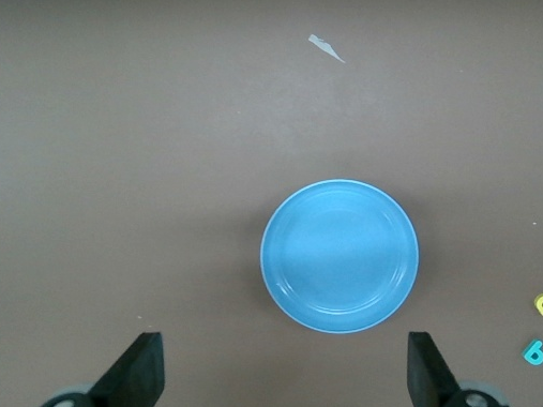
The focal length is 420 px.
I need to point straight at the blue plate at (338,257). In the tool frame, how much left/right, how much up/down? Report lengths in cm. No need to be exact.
right: 4 and down: 6

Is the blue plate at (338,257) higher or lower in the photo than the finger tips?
higher

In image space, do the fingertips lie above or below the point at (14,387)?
above

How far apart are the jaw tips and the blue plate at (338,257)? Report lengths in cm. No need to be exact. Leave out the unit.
38

